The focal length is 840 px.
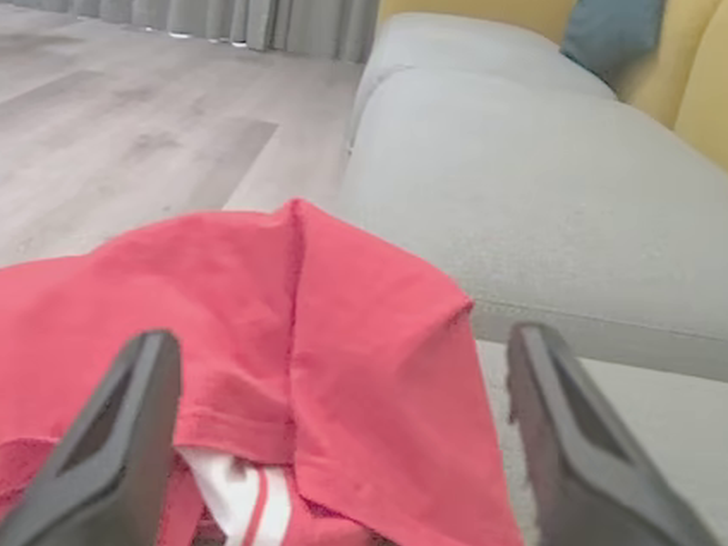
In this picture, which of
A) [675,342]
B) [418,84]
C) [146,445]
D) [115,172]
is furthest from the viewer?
[115,172]

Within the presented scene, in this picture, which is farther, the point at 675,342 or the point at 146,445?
the point at 675,342

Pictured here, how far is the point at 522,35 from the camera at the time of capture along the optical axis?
2379 millimetres

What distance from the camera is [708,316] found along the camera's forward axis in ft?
2.336

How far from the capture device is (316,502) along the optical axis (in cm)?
30.0

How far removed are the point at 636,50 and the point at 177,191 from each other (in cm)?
105.3

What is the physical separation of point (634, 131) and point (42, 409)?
124.8 cm

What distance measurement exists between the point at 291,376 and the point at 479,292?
0.388m

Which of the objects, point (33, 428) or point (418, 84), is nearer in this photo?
point (33, 428)

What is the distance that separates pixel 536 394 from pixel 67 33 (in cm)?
359.0

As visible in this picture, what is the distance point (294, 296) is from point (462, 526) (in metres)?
0.114

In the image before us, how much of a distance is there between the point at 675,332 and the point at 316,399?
464mm

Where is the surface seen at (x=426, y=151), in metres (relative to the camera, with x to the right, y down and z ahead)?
(0.075, -0.147, 1.021)

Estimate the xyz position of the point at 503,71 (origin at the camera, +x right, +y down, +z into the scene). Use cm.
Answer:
(28.6, -41.4, 172.9)

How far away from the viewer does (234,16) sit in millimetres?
3748

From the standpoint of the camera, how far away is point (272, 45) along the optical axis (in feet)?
12.374

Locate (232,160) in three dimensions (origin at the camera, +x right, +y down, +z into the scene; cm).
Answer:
(-32.6, -27.9, 207.5)

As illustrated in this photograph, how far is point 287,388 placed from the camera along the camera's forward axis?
33.7 centimetres

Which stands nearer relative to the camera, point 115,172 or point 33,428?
point 33,428

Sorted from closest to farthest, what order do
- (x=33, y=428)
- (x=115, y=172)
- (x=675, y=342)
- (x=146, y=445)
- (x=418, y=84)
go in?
(x=146, y=445) → (x=33, y=428) → (x=675, y=342) → (x=418, y=84) → (x=115, y=172)

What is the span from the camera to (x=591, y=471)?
3.15 inches

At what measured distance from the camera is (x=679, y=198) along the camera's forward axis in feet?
3.191

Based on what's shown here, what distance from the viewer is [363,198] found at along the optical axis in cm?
90.3
